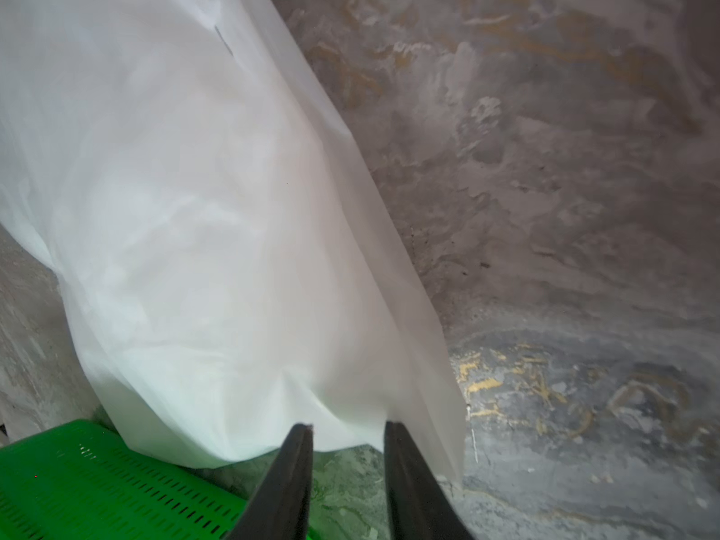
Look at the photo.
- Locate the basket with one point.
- [75, 468]
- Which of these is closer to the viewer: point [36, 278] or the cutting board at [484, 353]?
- The camera can't see the cutting board from here.
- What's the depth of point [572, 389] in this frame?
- 0.115 meters
